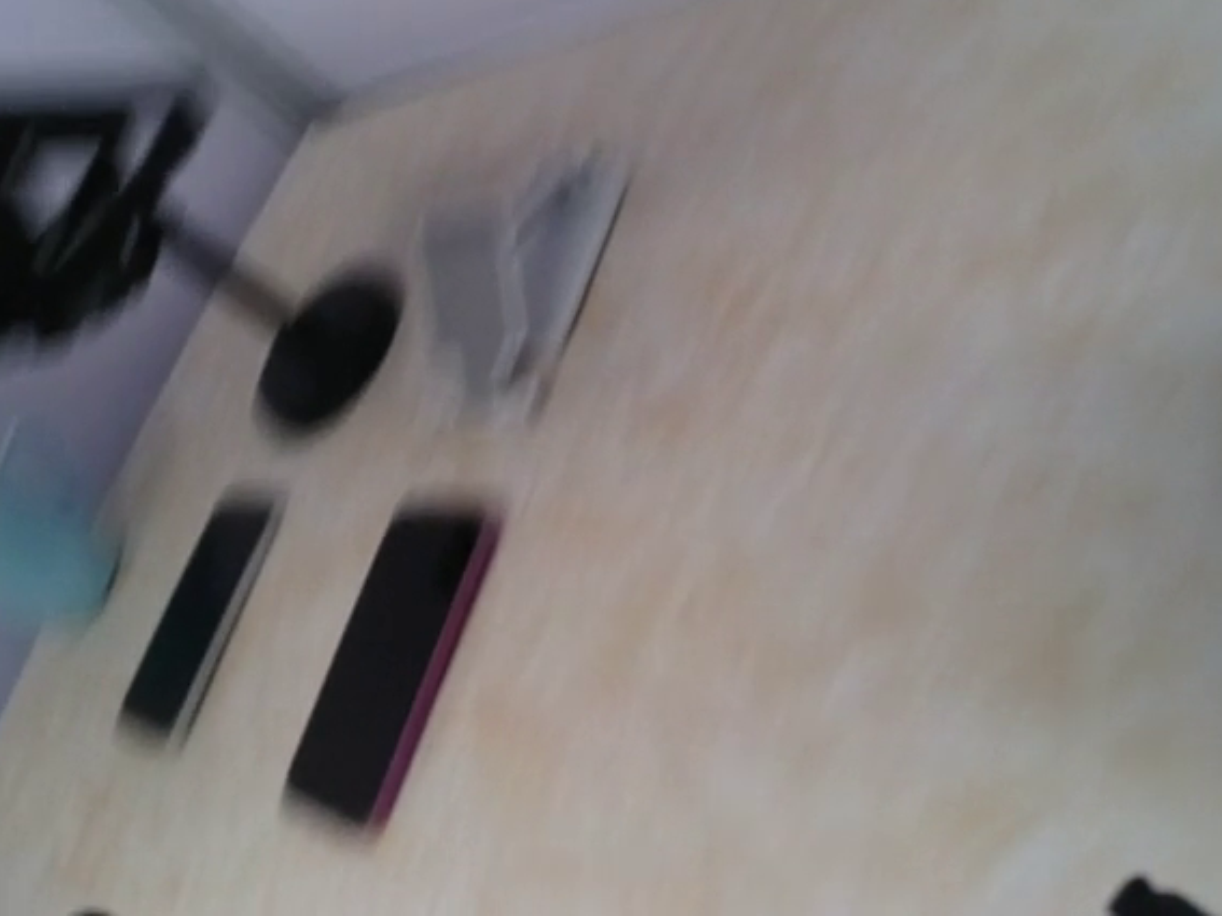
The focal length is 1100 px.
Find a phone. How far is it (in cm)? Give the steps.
Location: (425, 580)
Edge pixels: (331, 812), (453, 506)
Size in the image = sqrt((453 - 331)**2 + (812 - 506)**2) = 329 px
True size ~ 14.4 cm
Distance = focal length * true size / size in the image = 1100 * 14.4 / 329 = 48.1 cm
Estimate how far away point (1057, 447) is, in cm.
32.9
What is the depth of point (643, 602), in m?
0.404
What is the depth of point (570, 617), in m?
0.423
